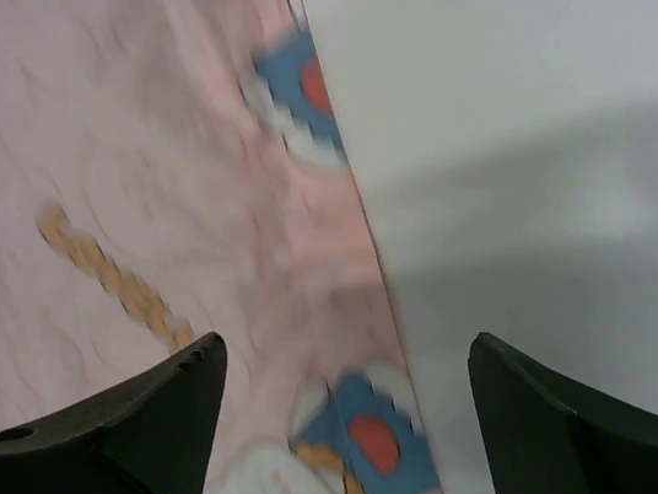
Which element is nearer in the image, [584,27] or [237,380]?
[584,27]

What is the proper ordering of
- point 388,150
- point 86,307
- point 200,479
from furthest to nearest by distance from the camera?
point 86,307 → point 388,150 → point 200,479

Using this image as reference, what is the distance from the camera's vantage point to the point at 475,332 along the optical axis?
19.1 centimetres

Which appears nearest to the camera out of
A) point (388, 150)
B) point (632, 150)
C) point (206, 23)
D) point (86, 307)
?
point (632, 150)

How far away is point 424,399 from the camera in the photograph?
0.20 metres

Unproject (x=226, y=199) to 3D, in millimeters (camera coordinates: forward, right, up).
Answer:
(251, -53, 24)

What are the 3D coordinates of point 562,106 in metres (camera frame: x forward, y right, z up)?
(0.167, 0.081, 0.049)

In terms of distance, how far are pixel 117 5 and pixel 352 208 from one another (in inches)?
7.70

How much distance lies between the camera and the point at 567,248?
0.17 m

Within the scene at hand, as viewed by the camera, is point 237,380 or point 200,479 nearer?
point 200,479

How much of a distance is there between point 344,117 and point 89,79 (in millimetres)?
190

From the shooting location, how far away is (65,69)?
1.062ft

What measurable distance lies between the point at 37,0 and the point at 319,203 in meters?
0.26

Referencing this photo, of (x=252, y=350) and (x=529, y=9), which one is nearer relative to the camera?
(x=529, y=9)

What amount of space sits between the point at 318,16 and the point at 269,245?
105mm

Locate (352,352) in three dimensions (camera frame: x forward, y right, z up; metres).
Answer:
(0.222, 0.010, -0.049)

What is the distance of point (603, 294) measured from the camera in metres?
0.17

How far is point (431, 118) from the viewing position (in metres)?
0.19

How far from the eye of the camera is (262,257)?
24.3 cm

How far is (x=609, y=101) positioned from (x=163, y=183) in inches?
8.71

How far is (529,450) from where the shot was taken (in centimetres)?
9.6

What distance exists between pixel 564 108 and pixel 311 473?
0.658 ft

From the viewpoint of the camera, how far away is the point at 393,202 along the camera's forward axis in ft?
0.67
